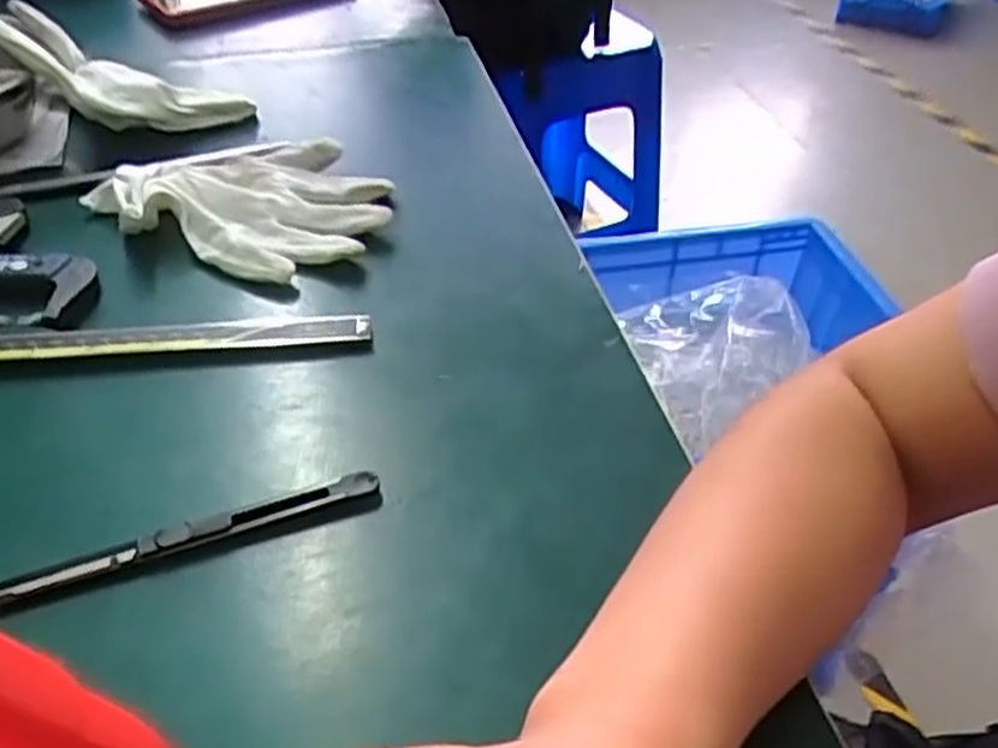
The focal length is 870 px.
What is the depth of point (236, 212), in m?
0.452
